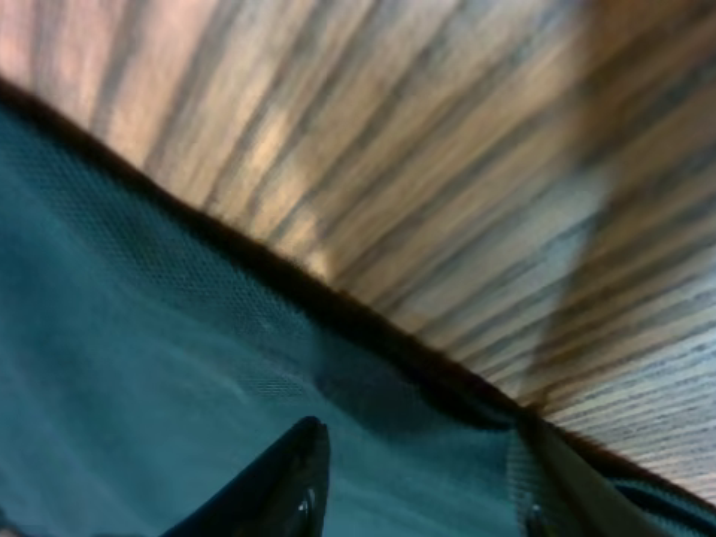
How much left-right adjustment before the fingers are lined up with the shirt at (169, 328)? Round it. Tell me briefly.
Maybe 5 centimetres to the left.
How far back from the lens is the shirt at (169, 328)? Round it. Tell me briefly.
10 centimetres, roughly.
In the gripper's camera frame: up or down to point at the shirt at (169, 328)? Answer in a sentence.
It's up.
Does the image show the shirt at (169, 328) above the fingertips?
Yes.
